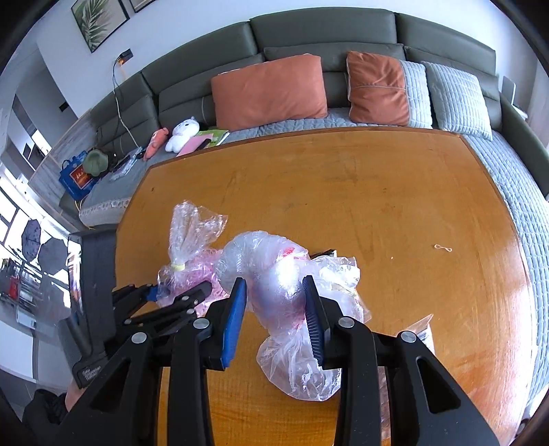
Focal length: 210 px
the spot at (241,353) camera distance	19.7 centimeters
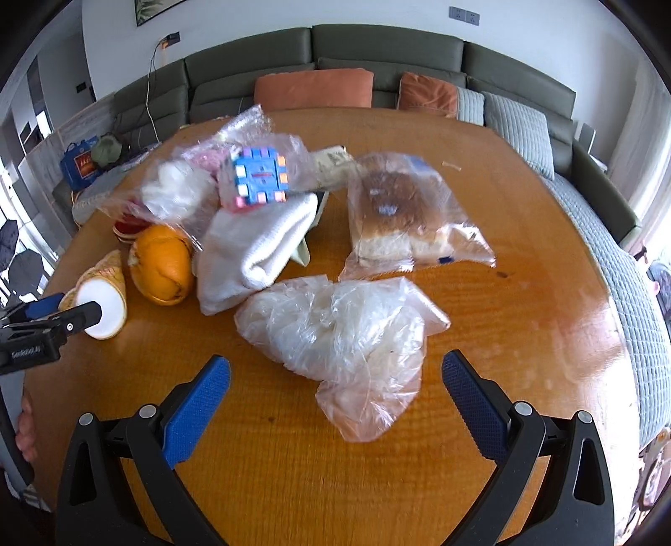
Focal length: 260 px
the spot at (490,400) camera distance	6.7 centimeters
